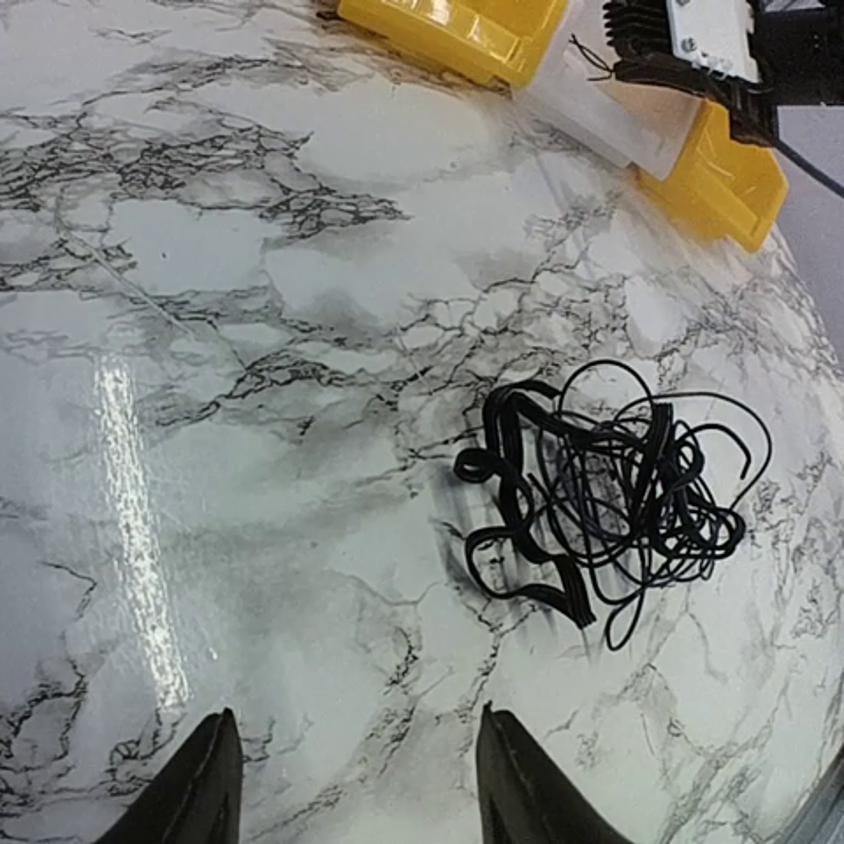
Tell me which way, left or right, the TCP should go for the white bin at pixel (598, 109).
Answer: Right.
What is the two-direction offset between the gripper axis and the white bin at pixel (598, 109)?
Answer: Right 0.147 m, up 0.140 m.
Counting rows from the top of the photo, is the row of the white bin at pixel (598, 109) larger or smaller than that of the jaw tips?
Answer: Smaller.
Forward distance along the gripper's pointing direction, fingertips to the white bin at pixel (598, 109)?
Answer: 0.296 m.
